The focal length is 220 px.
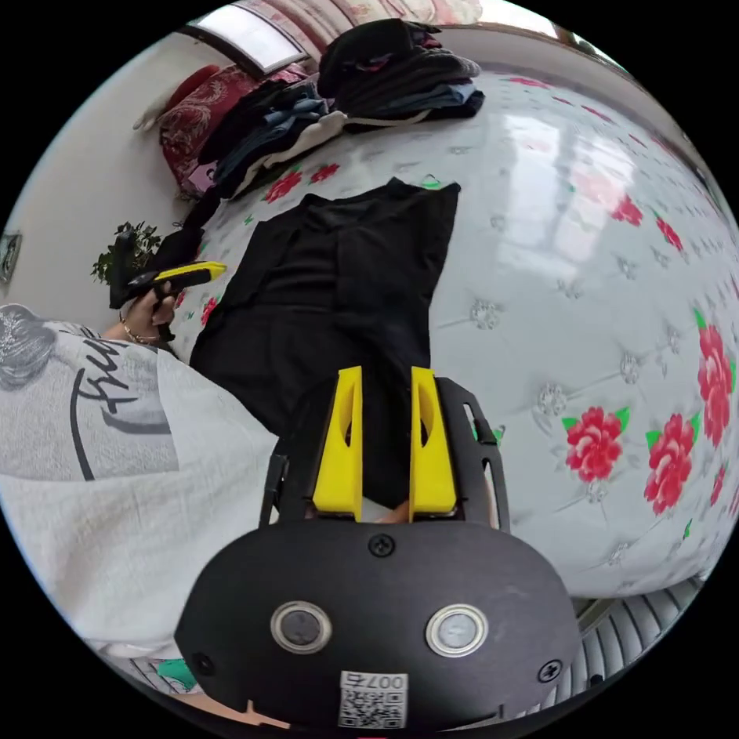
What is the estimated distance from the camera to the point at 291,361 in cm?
37.5

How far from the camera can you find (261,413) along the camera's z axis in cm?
37.9

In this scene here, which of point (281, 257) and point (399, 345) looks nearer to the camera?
point (399, 345)

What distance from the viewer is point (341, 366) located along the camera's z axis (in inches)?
13.17

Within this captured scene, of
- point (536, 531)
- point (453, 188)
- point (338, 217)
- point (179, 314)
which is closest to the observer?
point (536, 531)

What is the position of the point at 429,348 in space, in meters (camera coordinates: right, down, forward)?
(0.083, -0.030, 0.297)

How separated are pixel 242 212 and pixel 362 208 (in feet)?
2.192

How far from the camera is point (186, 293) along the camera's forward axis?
74.9 cm

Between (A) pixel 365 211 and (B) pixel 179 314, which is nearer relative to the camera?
(A) pixel 365 211

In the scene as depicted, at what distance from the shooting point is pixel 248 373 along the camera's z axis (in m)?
0.414

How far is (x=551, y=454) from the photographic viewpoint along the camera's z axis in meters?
0.209

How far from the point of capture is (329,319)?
36.8 cm

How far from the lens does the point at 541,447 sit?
0.709ft

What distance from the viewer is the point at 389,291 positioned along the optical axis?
326 mm

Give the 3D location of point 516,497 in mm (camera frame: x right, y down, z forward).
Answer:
(187, 160, 213)

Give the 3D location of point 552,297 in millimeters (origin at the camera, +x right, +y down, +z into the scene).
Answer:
(259, -105, 239)

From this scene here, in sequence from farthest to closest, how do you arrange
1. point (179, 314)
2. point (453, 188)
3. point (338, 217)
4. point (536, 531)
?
1. point (179, 314)
2. point (338, 217)
3. point (453, 188)
4. point (536, 531)

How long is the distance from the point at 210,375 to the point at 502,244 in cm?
66.3

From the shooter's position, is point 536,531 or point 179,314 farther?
point 179,314

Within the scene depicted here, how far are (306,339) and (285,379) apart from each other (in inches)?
3.08

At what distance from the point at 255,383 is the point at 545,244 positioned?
0.573 m

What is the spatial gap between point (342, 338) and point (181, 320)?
0.840 metres

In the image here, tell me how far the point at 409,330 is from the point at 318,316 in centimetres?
16.8
